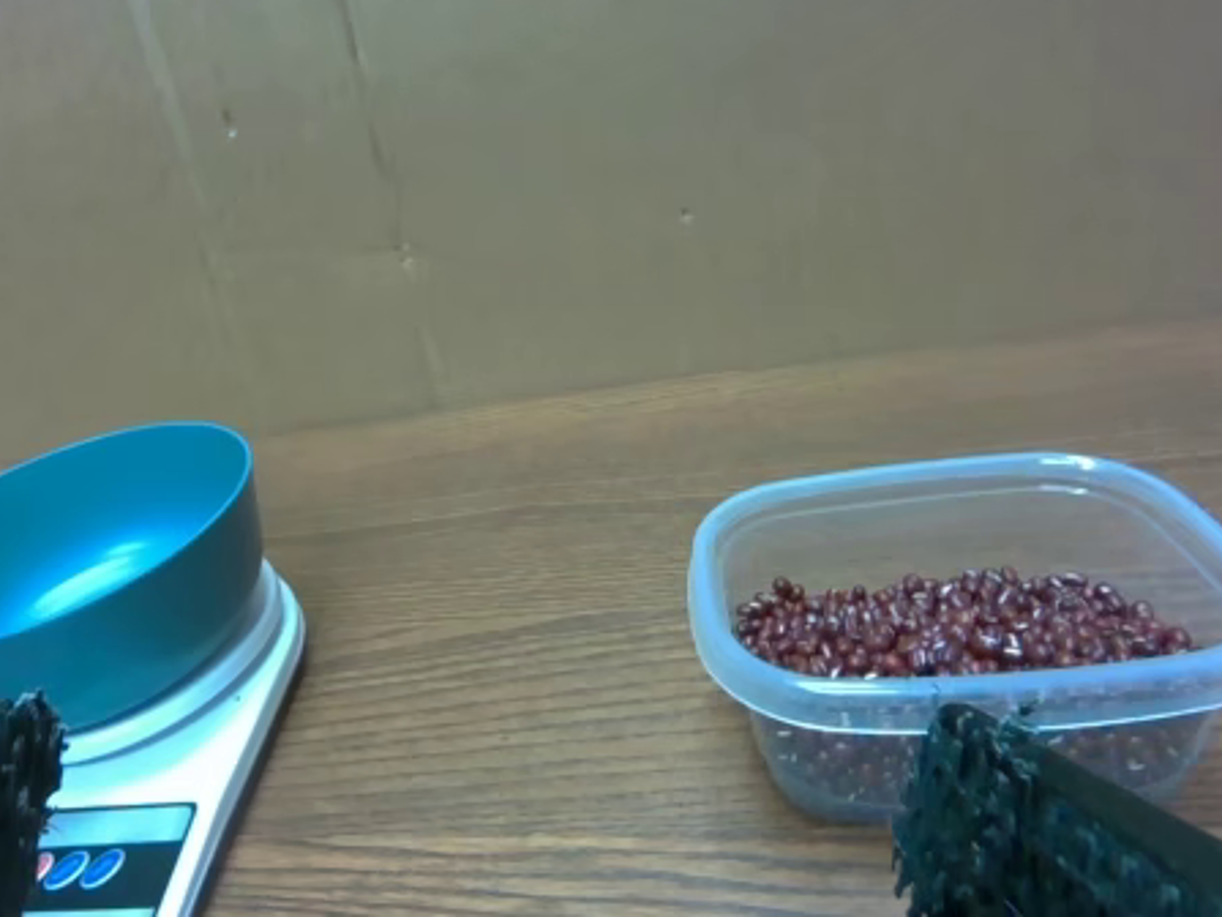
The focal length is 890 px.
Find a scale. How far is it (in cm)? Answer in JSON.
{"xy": [162, 765], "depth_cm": 34.1}
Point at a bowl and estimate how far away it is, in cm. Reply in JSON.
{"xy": [42, 579], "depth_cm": 43.1}
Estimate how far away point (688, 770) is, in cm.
31.8
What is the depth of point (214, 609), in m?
0.354
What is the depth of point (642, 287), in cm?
59.8
